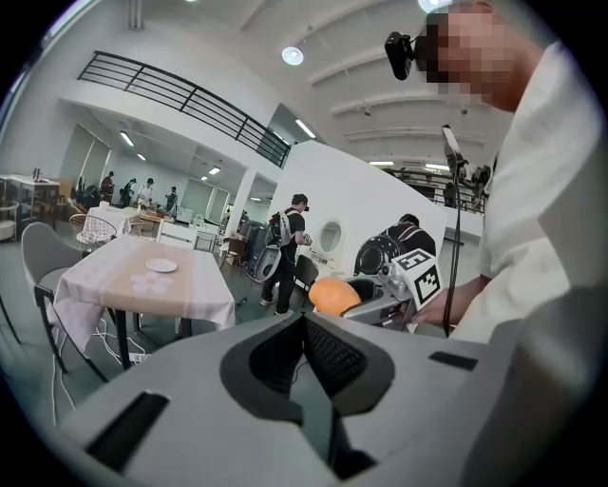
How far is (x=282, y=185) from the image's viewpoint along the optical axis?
12.693ft

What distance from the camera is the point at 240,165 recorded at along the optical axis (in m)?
3.241

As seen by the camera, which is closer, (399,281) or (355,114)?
(399,281)

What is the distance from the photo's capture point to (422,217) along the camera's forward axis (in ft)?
5.697

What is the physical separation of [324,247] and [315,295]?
8.138ft

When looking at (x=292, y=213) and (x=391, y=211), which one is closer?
(x=292, y=213)

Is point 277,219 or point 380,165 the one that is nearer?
point 277,219

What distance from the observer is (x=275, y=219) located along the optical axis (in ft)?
5.737

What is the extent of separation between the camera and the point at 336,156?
2886 millimetres

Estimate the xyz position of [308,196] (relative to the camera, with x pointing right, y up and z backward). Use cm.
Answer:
(10.9, 105.4, -317.0)

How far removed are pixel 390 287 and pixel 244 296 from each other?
219.8 centimetres

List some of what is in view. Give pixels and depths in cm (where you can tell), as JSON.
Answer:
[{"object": "plate", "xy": [160, 265]}, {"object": "food", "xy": [332, 296], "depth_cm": 20.8}]

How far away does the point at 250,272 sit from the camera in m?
2.789

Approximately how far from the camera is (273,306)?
2001mm

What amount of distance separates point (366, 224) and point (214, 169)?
15.568 feet

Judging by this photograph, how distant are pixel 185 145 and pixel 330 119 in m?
5.207

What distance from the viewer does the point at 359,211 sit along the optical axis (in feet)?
7.850

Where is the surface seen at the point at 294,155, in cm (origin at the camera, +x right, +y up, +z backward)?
(-27.7, 256.2, -383.0)
